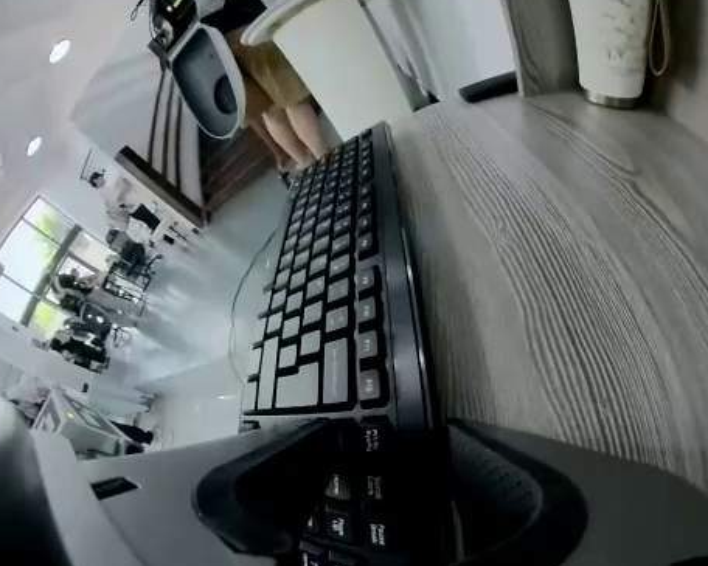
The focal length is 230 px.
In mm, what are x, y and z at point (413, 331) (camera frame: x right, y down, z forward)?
(28, 23, 107)

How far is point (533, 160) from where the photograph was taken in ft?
0.448

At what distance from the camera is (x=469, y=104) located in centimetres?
22.3

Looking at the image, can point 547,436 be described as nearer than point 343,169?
Yes

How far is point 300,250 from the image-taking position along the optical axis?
0.539 feet

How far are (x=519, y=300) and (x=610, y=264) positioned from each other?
0.185ft

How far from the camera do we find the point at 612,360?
0.062 meters

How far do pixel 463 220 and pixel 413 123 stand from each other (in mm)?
195

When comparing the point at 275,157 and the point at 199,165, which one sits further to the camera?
the point at 199,165

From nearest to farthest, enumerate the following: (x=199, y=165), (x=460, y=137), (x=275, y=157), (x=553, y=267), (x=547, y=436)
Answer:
(x=547, y=436), (x=553, y=267), (x=460, y=137), (x=275, y=157), (x=199, y=165)

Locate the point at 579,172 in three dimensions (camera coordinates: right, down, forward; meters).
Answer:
(0.151, -0.081, 0.110)

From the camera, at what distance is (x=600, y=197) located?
9.5 cm

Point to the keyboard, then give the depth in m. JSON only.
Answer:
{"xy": [336, 293], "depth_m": 0.138}

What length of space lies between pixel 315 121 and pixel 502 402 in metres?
1.389

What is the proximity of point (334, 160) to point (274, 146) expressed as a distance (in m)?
2.087

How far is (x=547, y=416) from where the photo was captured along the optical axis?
0.227 feet

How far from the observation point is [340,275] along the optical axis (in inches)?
5.75

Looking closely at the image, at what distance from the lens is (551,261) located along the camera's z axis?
99mm
